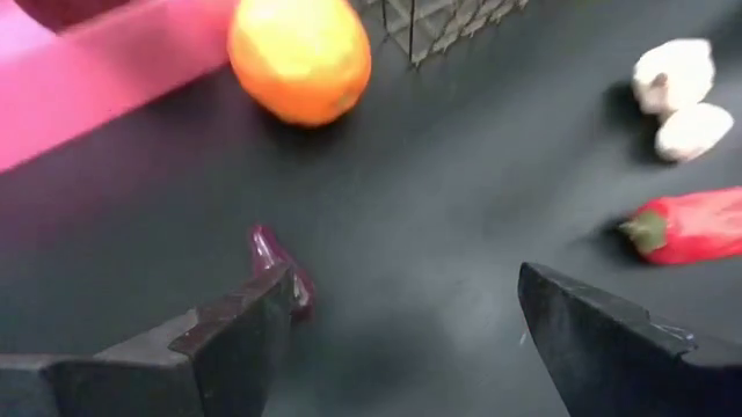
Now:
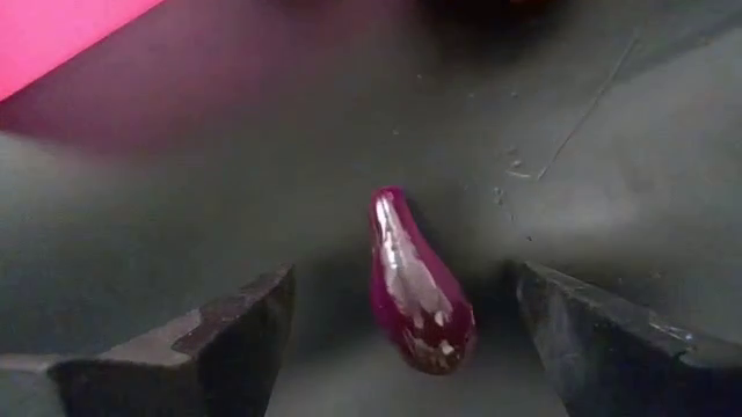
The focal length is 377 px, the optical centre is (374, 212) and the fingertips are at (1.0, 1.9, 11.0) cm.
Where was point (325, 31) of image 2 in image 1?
[205, 142]
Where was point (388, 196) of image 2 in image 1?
[257, 231]
